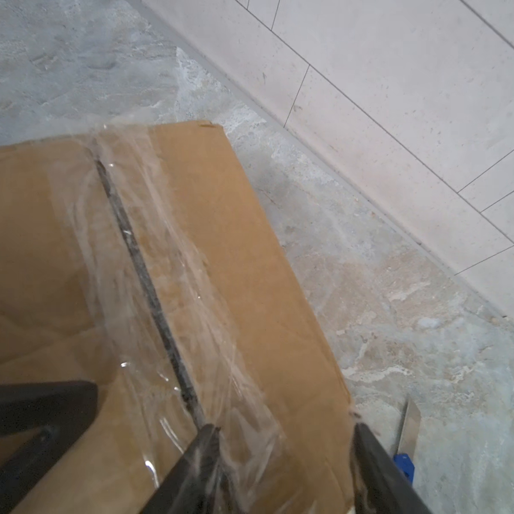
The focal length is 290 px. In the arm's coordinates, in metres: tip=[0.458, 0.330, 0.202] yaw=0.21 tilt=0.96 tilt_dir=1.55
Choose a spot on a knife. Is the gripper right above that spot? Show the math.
Knife: at (409, 423)
Spot straight below the gripper: (266, 442)
Error right in the image ≈ 0.208 m
Error up in the image ≈ 0.008 m
Image right, in the arm's axes = (cos(yaw), sin(yaw)) = (cos(0.21), sin(0.21)) = (0.978, 0.208)
Image up, in the arm's axes = (-sin(yaw), cos(yaw)) = (-0.208, 0.978)
Move = error right × image right + error up × image up = 0.208 × (0.978, 0.208) + 0.008 × (-0.208, 0.978) = (0.202, 0.051) m
Target = tip + move = (0.458, 0.330) + (0.202, 0.051) = (0.660, 0.381) m
Distance to move = √(0.202² + 0.051²) = 0.208 m
Lined up (within 0.02 m)? 0.208 ≥ 0.02, so no
